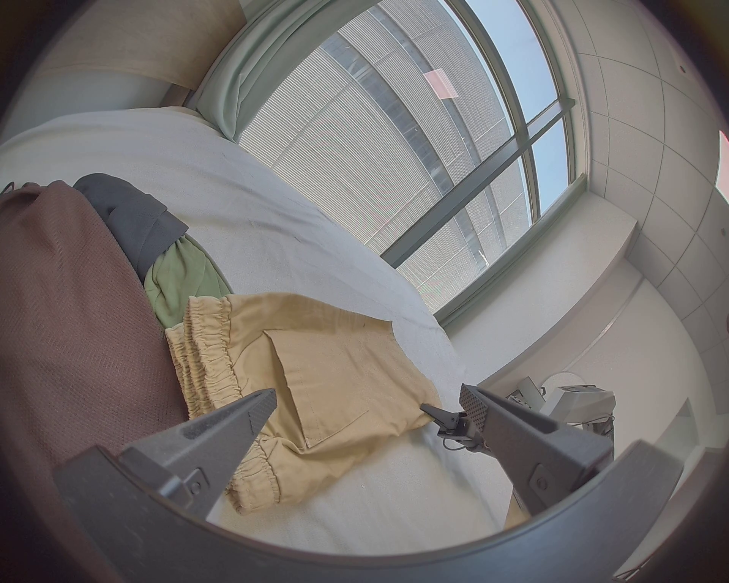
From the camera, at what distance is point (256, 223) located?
0.373 metres

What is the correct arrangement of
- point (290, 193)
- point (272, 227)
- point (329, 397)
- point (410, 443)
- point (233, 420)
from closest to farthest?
point (233, 420), point (329, 397), point (410, 443), point (272, 227), point (290, 193)

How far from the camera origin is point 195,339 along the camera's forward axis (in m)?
0.118

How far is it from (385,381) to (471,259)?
6.235ft

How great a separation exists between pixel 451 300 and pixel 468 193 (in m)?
1.149

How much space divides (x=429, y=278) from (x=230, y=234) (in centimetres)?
171.6

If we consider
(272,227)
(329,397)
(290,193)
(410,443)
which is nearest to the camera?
(329,397)

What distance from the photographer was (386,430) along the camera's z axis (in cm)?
21.8

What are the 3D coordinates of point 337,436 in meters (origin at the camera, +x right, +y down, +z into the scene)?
(-0.026, 0.138, 0.160)

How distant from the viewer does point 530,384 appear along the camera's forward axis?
5.345 feet

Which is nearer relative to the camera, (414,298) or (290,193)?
(290,193)

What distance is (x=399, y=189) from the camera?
4.023 feet

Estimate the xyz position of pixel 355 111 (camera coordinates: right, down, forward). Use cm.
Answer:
(-4.6, -98.3, 82.6)

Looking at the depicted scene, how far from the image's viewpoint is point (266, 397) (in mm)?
79

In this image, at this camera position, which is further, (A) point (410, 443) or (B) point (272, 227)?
(B) point (272, 227)

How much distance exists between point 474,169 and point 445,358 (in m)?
1.438

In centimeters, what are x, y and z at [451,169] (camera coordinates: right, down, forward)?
(64.0, -90.9, 122.9)

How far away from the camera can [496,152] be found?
1.154 m

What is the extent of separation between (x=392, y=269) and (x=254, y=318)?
1284 millimetres

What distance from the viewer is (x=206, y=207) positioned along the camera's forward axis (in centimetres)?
26.6

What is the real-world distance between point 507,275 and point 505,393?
4.801 feet

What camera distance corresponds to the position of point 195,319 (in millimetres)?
123

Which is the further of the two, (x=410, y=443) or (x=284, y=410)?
(x=410, y=443)
